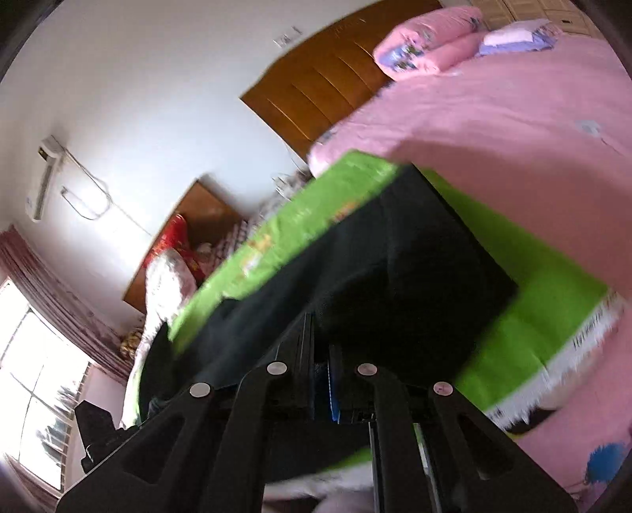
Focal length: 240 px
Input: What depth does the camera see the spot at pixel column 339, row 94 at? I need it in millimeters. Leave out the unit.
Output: 1176
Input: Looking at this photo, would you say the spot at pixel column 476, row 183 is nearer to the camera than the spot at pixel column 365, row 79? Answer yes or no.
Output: Yes.
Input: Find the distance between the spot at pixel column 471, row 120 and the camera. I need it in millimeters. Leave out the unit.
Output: 419
